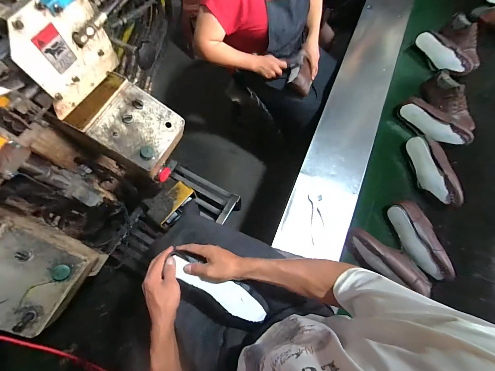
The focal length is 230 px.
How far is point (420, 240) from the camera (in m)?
0.742
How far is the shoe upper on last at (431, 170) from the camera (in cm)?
84.7
